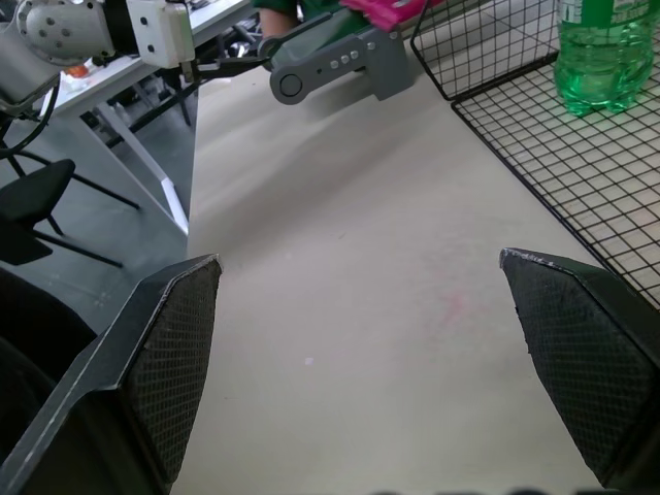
measured depth of pixel column 239, row 246:
35 cm
d(pixel column 170, row 325, pixel column 364, row 456):
17 cm
camera depth of pixel column 566, row 95:
30 cm
pixel column 170, row 325 distance from viewpoint:
7 cm
